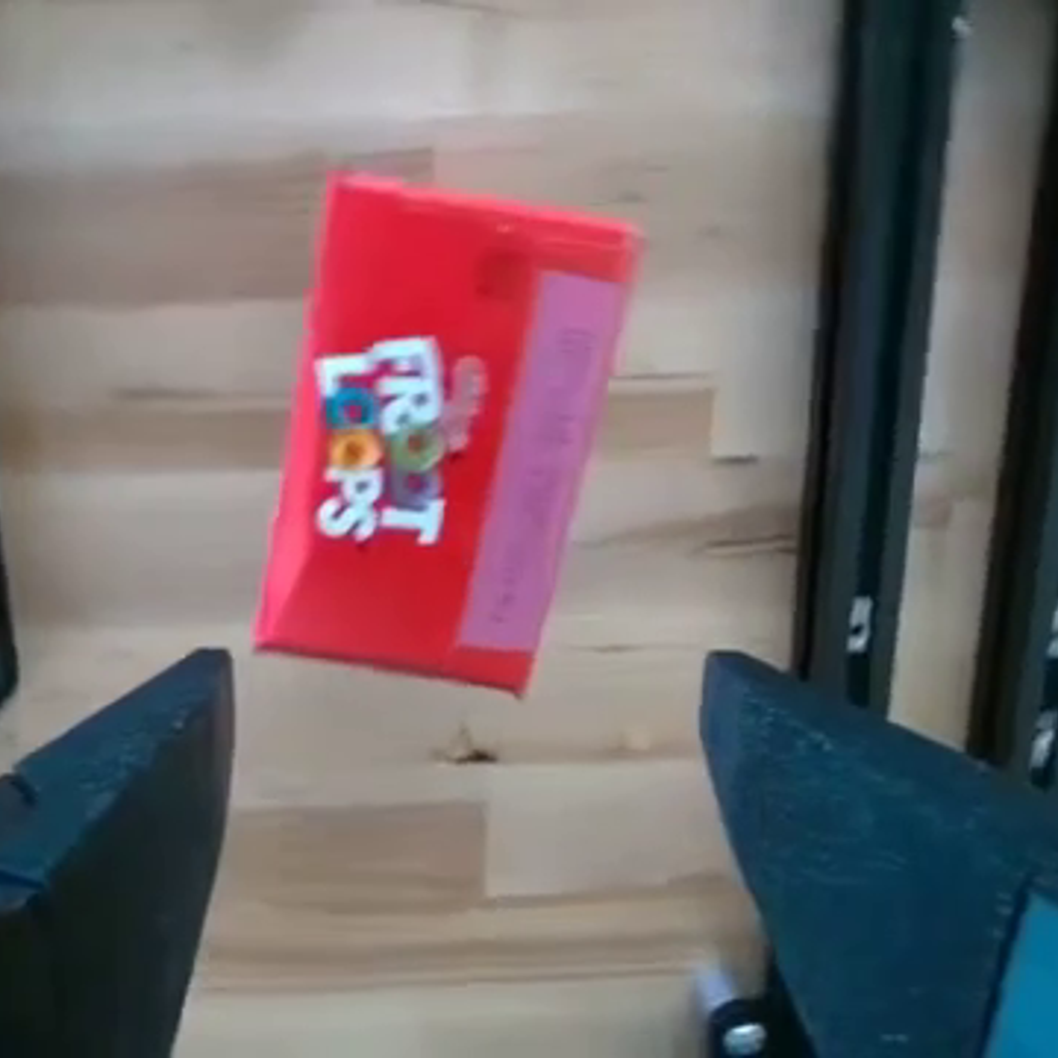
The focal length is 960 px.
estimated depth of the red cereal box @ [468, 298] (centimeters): 12.8
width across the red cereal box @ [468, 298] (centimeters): 4.1
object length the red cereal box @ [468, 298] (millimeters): 66
